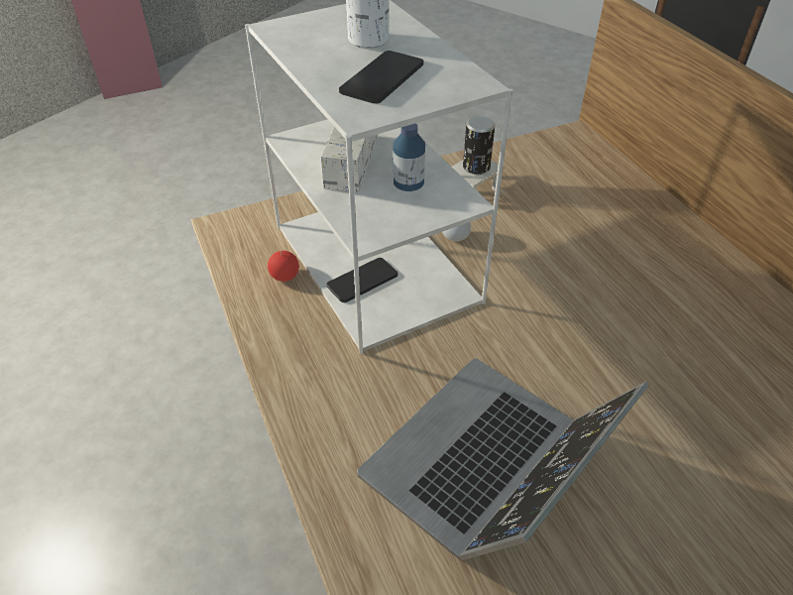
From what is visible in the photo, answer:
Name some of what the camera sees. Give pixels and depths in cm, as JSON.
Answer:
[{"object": "bottle", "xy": [408, 159], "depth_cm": 122.6}]

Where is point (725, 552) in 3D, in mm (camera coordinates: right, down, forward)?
(499, 387, 1036)

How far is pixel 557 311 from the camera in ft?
4.572

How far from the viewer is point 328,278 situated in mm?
1450

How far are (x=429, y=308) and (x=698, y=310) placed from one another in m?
0.550

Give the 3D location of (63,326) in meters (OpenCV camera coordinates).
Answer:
(-1.254, 0.110, 2.573)

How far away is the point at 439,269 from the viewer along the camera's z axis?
146.9 cm

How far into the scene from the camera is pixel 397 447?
1153 millimetres

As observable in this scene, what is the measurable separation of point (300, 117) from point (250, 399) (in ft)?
6.065

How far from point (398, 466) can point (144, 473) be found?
51.51 inches

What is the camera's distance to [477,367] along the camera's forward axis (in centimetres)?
127.6

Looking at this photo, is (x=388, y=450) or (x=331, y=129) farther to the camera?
(x=331, y=129)

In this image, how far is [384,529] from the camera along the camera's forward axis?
1.063 meters

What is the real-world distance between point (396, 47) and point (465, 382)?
0.606m

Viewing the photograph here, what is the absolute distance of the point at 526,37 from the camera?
4.330m

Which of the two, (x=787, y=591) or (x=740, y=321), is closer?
(x=787, y=591)

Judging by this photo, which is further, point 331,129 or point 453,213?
point 331,129

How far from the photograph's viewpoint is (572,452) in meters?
1.006
